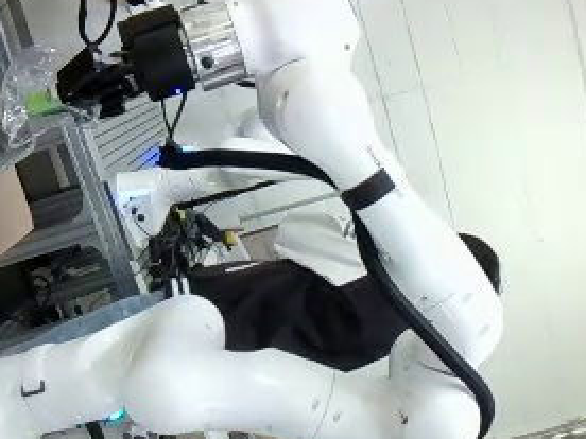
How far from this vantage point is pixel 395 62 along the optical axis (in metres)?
3.530

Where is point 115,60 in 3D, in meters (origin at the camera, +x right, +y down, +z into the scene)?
(-0.177, -0.163, 0.754)

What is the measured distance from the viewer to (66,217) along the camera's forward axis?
2.122 meters

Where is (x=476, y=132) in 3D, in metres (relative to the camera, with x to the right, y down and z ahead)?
(0.876, -0.426, 3.605)

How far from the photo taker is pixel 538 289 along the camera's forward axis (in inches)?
149.09

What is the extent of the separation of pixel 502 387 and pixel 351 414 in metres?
3.298

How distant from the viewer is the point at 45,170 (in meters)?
2.268

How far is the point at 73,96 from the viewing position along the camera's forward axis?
0.740 meters

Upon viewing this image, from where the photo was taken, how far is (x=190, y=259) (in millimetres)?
2417

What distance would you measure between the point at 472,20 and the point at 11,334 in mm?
2466

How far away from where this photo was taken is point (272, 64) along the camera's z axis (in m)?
0.772

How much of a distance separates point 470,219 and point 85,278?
1.868 meters

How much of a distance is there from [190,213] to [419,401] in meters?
1.850

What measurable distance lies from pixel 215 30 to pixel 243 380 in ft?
1.280

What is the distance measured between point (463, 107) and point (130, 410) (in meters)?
2.992

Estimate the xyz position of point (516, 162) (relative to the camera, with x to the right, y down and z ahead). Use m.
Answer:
(1.086, -0.292, 3.635)

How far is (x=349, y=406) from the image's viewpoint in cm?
87.1

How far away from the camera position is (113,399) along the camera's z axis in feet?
2.988
